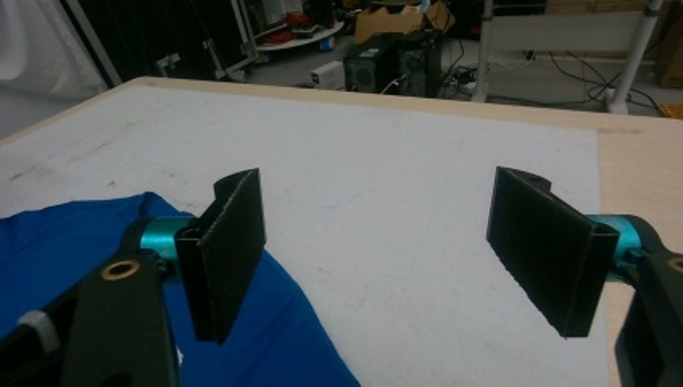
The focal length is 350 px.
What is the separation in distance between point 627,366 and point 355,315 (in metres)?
0.18

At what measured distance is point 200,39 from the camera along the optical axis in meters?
2.16

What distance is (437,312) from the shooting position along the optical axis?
230 mm

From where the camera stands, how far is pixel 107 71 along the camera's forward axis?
1795mm

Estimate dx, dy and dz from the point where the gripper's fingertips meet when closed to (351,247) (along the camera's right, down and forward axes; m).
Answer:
(0.000, 0.038, 0.172)

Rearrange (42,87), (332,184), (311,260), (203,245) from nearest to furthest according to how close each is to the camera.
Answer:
(203,245) < (311,260) < (332,184) < (42,87)

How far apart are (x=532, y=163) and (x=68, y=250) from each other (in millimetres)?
445

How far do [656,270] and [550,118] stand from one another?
1.274ft

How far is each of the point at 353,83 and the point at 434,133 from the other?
1.40m

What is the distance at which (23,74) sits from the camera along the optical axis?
158.8 centimetres

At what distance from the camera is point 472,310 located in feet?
0.74

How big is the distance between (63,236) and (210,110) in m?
0.28

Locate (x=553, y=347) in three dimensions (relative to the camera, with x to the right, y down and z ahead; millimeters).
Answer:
(123, 90, 202)

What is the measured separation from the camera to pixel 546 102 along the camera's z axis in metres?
1.72

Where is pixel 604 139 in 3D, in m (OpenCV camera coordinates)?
(0.264, -0.053, 0.347)

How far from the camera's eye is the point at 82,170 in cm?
45.4

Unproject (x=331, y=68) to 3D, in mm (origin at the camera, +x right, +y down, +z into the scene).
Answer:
(-55, -691, 1946)

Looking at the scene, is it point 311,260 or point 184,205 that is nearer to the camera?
point 311,260

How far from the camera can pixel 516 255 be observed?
0.298ft

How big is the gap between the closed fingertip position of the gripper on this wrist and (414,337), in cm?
14.1

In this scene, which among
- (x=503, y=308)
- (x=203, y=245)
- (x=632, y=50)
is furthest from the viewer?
(x=632, y=50)

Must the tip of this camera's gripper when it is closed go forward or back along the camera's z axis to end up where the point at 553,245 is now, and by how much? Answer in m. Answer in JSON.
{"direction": "back", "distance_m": 0.036}

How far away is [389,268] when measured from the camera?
263 millimetres

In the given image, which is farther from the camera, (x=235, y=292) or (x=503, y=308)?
(x=503, y=308)

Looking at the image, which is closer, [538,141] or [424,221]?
[424,221]

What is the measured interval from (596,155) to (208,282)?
14.84 inches

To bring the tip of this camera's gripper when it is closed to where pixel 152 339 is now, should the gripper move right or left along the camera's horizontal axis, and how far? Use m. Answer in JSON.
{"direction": "left", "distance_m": 0.036}
